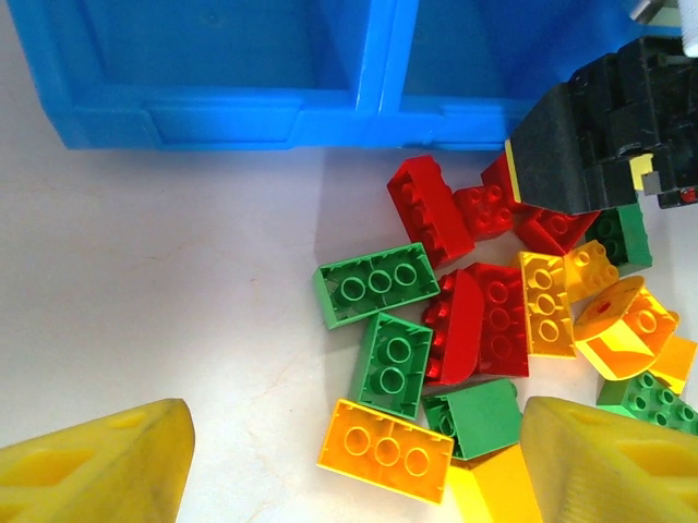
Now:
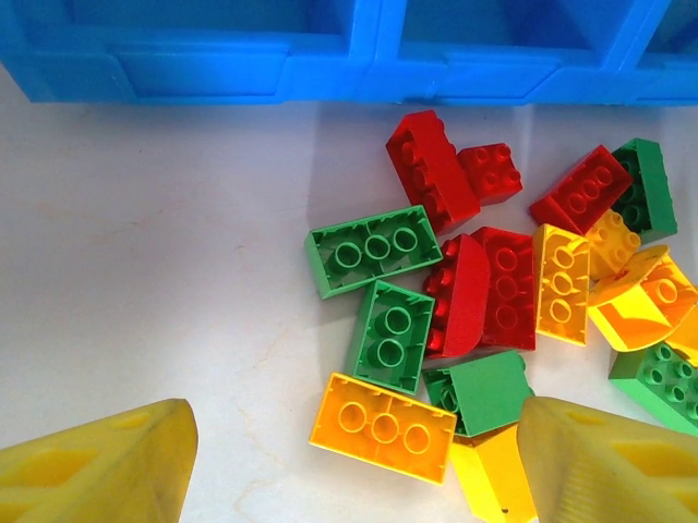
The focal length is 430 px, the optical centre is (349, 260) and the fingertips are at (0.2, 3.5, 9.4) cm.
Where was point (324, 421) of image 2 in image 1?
[331, 444]
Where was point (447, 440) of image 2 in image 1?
[445, 463]
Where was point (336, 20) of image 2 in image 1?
[343, 77]
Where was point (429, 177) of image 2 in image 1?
[427, 216]
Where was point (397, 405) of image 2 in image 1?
[398, 430]
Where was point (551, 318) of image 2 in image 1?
[541, 339]
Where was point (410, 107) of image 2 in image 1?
[410, 152]
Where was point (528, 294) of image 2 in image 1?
[520, 324]
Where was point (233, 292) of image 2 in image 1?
[246, 323]
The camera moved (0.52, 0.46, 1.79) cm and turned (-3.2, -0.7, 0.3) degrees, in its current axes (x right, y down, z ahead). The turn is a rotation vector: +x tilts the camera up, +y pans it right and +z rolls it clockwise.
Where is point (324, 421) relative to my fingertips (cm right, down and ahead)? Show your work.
Same point in image 1: (331, 444)
Lens distortion: small
Corrected for the turn = (331, 444) rotated by (3.2, 0.7, -0.3) degrees = (337, 416)
Disparity in x = 337 − 324 = 13 px
Pixels from centre = 337 − 349 = -12 px
Depth = (focal length × move right − pixels from centre × move ahead) ÷ disparity = (430 × 0.52 − (-12) × 1.79) ÷ 13 = (223.6 − (-21.48)) ÷ 13 = 245.08 ÷ 13 = 18.9 cm
Right of the camera = (x − centre x) × depth ÷ focal length = (324 − 349) × 18.9 ÷ 430 = -1.1 cm
Down from the camera = (y − centre y) × depth ÷ focal length = (421 − 260) × 18.9 ÷ 430 = 7.1 cm
From the fingertips = (right, down, depth) − fingertips = (-1.1, 7.1, 18.9) − (0.2, 3.5, 9.4) = (-1.3, 3.6, 9.5) cm
If I closed now, would that point be between the fingertips? no
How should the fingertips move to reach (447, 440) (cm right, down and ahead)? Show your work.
Same point in image 1: (445, 463)
Lens distortion: small
Corrected for the turn = (445, 463) rotated by (3.2, 0.7, -0.3) degrees = (449, 434)
Disparity in y = 434 − 440 = -6 px, too small to triangulate
Estimated depth ≈ 19.4 cm
Right of the camera = (x − centre x) × depth ÷ focal length = (447 − 349) × 19.4 ÷ 430 = 4.4 cm
Down from the camera = (y − centre y) × depth ÷ focal length = (440 − 260) × 19.4 ÷ 430 = 8.1 cm
From the fingertips = (right, down, depth) − fingertips = (4.4, 8.1, 19.4) − (0.2, 3.5, 9.4) = (4.2, 4.6, 10.0) cm
If I closed now, would that point be between the fingertips? no
